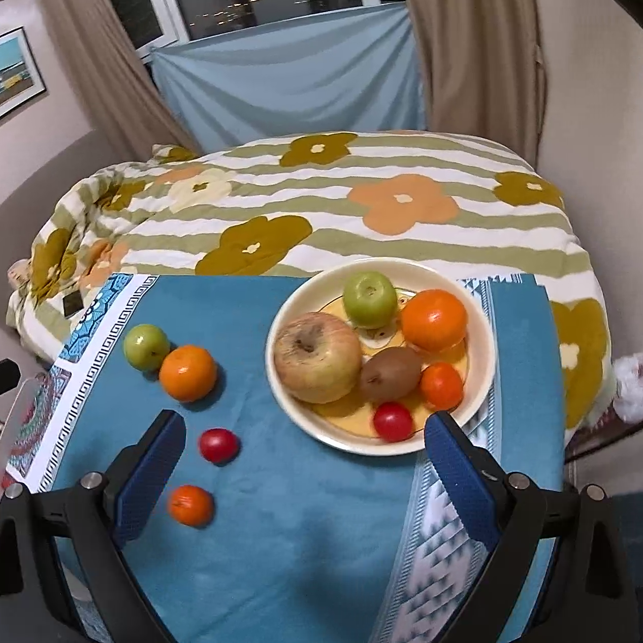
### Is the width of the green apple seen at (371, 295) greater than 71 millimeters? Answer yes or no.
No.

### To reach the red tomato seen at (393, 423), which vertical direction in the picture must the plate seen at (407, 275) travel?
Down.

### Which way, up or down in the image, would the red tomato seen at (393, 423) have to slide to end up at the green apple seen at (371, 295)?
Up.

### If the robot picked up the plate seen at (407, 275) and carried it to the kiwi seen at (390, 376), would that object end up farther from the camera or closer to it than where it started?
Closer.

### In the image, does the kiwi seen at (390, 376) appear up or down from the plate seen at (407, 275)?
Down.

